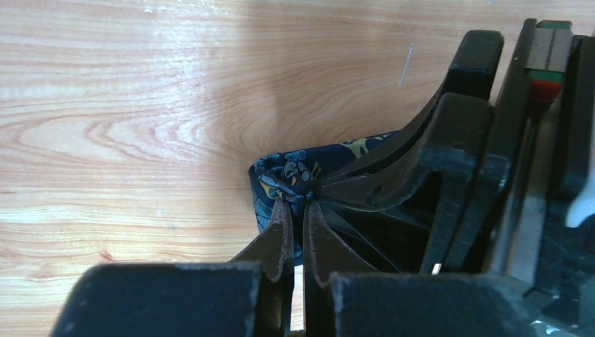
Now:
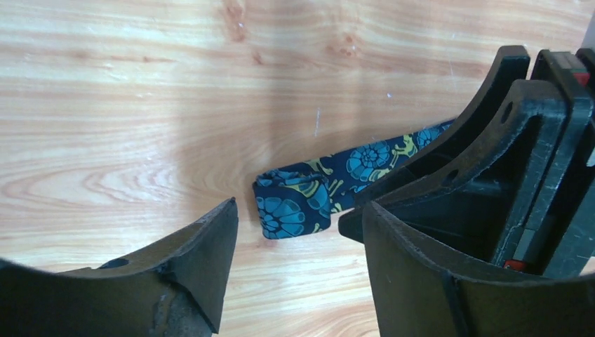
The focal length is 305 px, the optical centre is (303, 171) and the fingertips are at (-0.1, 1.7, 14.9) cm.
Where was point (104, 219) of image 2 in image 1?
[118, 178]
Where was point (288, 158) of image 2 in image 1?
[353, 116]
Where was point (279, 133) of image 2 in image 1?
[350, 79]
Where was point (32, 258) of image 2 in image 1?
[42, 215]
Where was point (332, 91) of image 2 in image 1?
[438, 17]
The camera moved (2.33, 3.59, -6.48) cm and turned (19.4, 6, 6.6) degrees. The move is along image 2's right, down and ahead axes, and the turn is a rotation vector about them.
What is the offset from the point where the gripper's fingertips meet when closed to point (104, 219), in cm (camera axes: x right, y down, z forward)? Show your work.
Same point in image 1: (118, 178)
Lens distortion: small
Corrected for the turn = (118, 178) rotated by (-19.4, -6, -6.6) degrees = (61, 319)
Parallax in y = 319 − 219 = 100 px
Pixels from centre = 319 − 171 = 148 px
Depth = (focal length × move down − pixels from centre × move ahead) / parallax = (305 × 3.59 − 148 × (-6.48)) / 100 = (1094.95 − (-959.04)) / 100 = 2053.99 / 100 = 20.5 cm
Right of the camera ≈ -13.6 cm
Down from the camera ≈ 3.3 cm
Offset = (right, down, depth) − fingertips = (-13.6, 3.3, 20.5) − (-0.1, 1.7, 14.9) = (-13.5, 1.6, 5.6) cm
Between the fingers? no
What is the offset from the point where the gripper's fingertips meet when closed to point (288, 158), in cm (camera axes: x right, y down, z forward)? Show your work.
Same point in image 1: (353, 116)
Lens distortion: small
Corrected for the turn = (353, 116) rotated by (-19.4, -6, -6.6) degrees = (320, 217)
Parallax in y = 217 − 158 = 59 px
Pixels from centre = 217 − 171 = 46 px
Depth = (focal length × move down − pixels from centre × move ahead) / parallax = (305 × 3.59 − 46 × (-6.48)) / 59 = (1094.95 − (-298.08)) / 59 = 1393.03 / 59 = 23.6 cm
Right of the camera = (x − centre x) × depth / focal length = (288 − 303) × 23.6 / 305 = -1.2 cm
Down from the camera = (y − centre y) × depth / focal length = (158 − 171) × 23.6 / 305 = -1.0 cm
Offset = (right, down, depth) − fingertips = (-1.2, -1.0, 23.6) − (-0.1, 1.7, 14.9) = (-1.1, -2.7, 8.7) cm
Between the fingers? no
